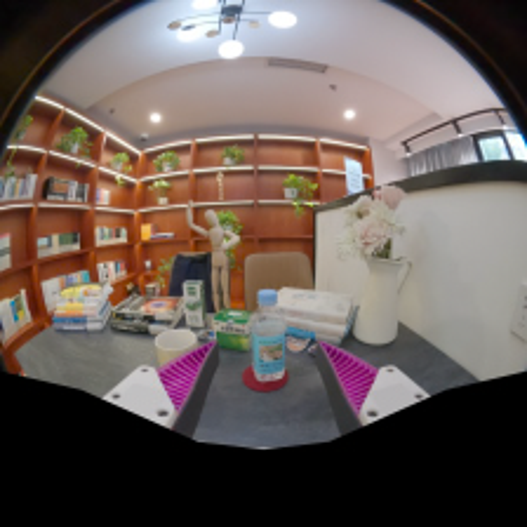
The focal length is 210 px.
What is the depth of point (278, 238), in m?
2.584
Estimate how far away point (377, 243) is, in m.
0.354
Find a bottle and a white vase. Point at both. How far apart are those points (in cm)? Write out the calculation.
Bottle: at (267, 325), depth: about 30.2 cm
White vase: at (377, 321), depth: about 40.9 cm
Difference across the image: about 25.9 cm
Depth difference = 40.9 - 30.2 = 10.7 cm
Total distance = sqrt(difference across the image^2 + depth difference^2) = sqrt(25.9^2 + 10.7^2) = 28.0 cm
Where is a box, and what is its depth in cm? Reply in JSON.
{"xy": [231, 328], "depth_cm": 43.5}
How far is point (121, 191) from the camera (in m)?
2.086
